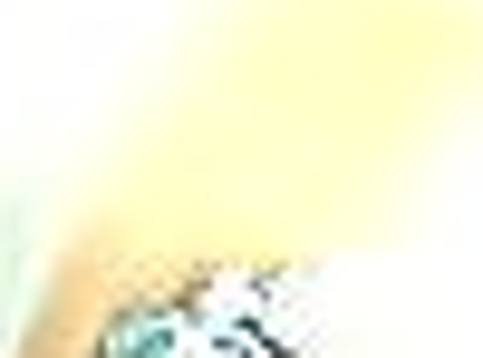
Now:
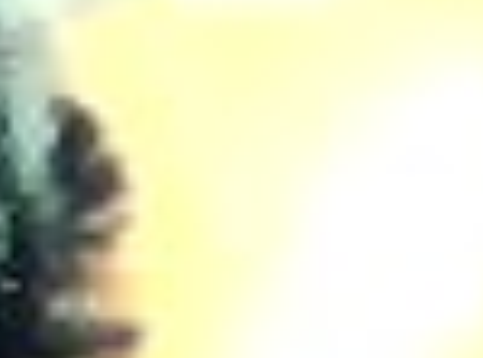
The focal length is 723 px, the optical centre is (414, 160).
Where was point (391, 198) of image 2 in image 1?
out of view
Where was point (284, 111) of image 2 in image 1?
out of view
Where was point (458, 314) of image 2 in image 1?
out of view
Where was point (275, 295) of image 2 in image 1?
out of view
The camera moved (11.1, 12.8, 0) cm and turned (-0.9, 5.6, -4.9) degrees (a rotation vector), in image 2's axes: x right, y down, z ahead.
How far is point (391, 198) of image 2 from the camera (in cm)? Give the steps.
Match in image 1: out of view, so can't triangulate
Depth: about 66.0 cm
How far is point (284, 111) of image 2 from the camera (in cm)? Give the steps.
Match in image 1: out of view, so can't triangulate
Depth: about 58.5 cm
